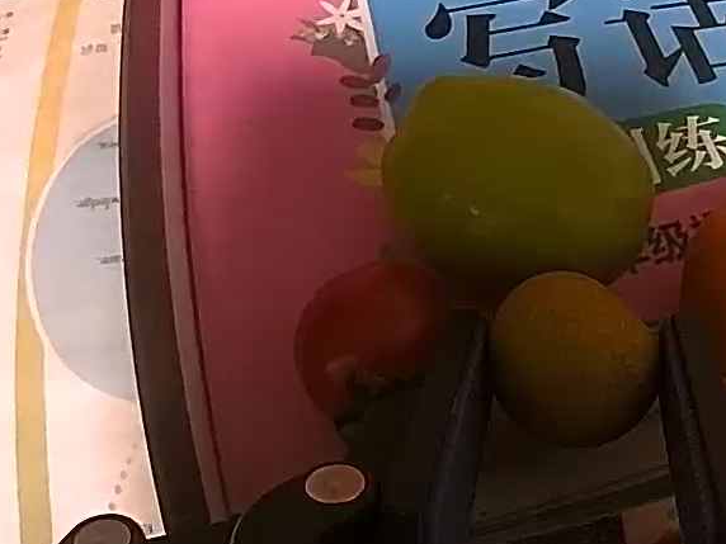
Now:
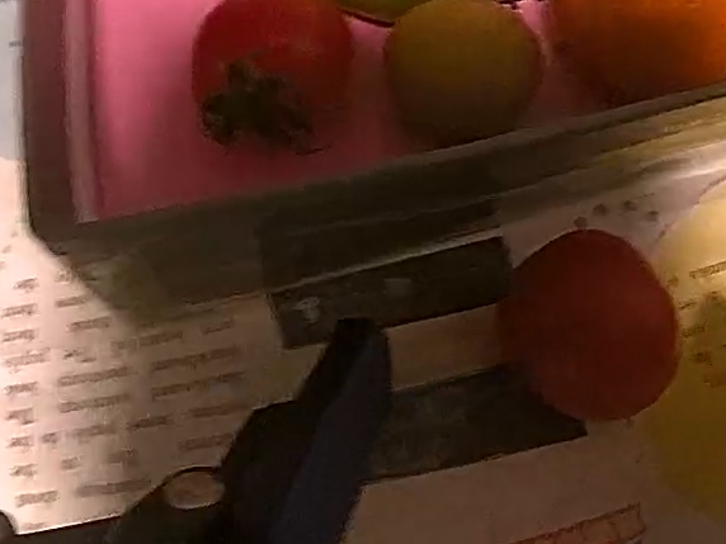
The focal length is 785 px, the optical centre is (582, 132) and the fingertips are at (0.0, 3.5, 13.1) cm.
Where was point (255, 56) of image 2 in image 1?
[373, 363]
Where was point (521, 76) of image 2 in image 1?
[642, 378]
